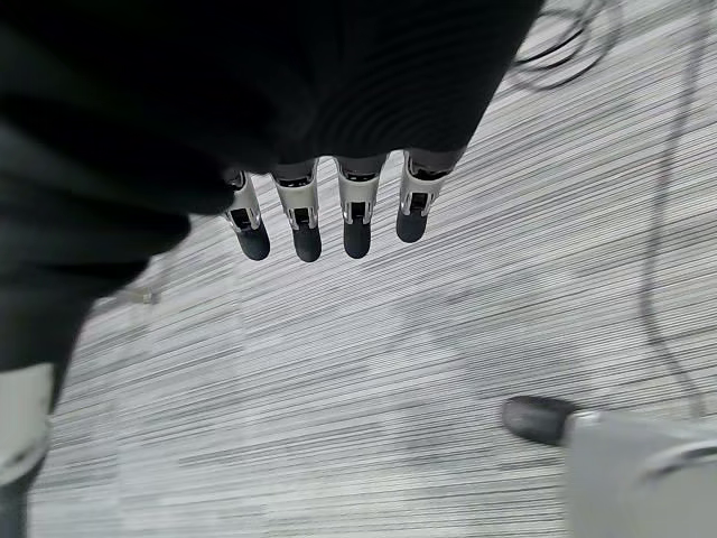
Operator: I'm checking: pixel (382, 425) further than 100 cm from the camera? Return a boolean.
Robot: false
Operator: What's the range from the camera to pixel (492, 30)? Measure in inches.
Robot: 2.0 in from the camera.
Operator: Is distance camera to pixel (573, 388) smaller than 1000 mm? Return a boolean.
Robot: true
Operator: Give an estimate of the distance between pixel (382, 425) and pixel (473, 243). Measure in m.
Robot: About 0.405 m, straight-line.
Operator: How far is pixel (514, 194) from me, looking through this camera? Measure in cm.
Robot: Roughly 66.7 cm from the viewpoint.
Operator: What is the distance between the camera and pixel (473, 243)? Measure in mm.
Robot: Its depth is about 685 mm.
